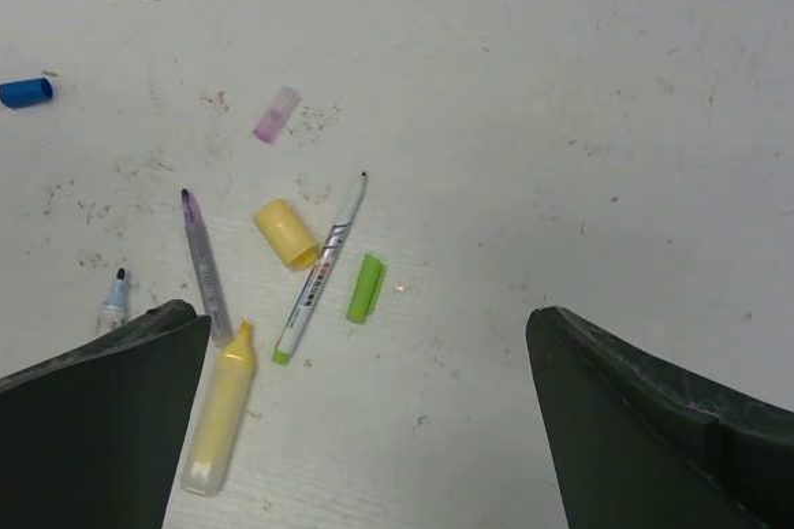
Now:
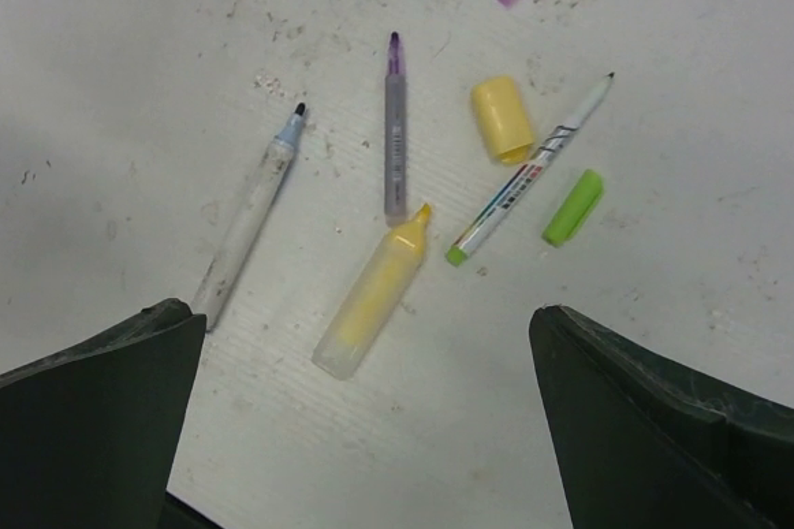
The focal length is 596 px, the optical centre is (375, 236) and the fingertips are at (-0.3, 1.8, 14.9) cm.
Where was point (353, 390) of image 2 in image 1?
[225, 502]
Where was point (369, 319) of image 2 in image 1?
[222, 434]
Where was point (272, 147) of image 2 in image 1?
[103, 313]
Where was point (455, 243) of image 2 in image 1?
[276, 347]
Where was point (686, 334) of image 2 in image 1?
[487, 364]
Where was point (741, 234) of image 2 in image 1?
[505, 267]
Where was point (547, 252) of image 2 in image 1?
[355, 330]
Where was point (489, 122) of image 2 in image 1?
[278, 237]
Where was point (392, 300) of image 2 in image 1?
[238, 411]
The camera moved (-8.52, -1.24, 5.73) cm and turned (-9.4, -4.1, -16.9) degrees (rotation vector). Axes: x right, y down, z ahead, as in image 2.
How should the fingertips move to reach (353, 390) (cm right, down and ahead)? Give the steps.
Match in image 1: (225, 502)
Lens distortion: small
With the camera's turn undone = (225, 502) rotated by (9.4, 4.1, 16.9) degrees = (223, 345)
Shift in x = 223 - 353 = -130 px
Pixels from centre = 223 - 375 = -152 px
Depth = (focal length * move right - pixels from centre * move ahead) / shift = (596 * (-8.52) - (-152) * 5.73) / (-130) = (-5077.92 - (-870.96)) / (-130) = -4206.96 / (-130) = 32.4 cm
Right of the camera = (x - centre x) * depth / focal length = (353 - 375) * 32.4 / 596 = -1.2 cm
Down from the camera = (y - centre y) * depth / focal length = (390 - 236) * 32.4 / 596 = 8.4 cm
Offset = (right, down, depth) - fingertips = (-1.2, 8.4, 32.4) - (-0.3, 1.8, 14.9) = (-0.9, 6.6, 17.5) cm
Would closing now pinch that exact spot? no
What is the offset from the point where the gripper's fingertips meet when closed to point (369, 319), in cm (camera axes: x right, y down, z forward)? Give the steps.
Match in image 1: (222, 434)
Lens distortion: small
With the camera's turn undone = (222, 434) rotated by (9.4, 4.1, 16.9) degrees = (236, 285)
Shift in x = 236 - 369 = -133 px
Pixels from centre = 236 - 375 = -139 px
Depth = (focal length * move right - pixels from centre * move ahead) / shift = (596 * (-8.52) - (-139) * 5.73) / (-133) = (-5077.92 - (-796.47)) / (-133) = -4281.45 / (-133) = 32.2 cm
Right of the camera = (x - centre x) * depth / focal length = (369 - 375) * 32.2 / 596 = -0.3 cm
Down from the camera = (y - centre y) * depth / focal length = (319 - 236) * 32.2 / 596 = 4.5 cm
Offset = (right, down, depth) - fingertips = (-0.3, 4.5, 32.2) - (-0.3, 1.8, 14.9) = (0.0, 2.7, 17.3) cm
Would closing now pinch that exact spot? no
